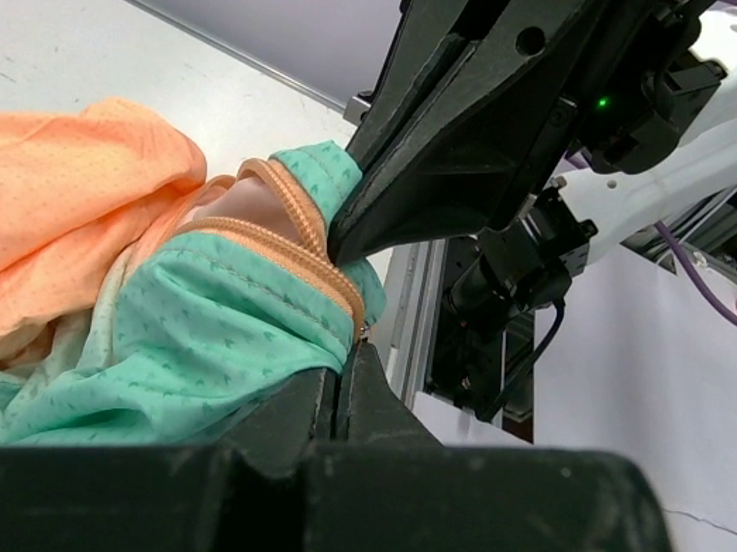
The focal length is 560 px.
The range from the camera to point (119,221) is 328 mm.
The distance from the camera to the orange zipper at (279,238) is 127 mm.
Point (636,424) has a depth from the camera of 555 mm.
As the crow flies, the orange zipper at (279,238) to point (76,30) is 541 mm.
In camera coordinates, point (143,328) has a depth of 128 mm.
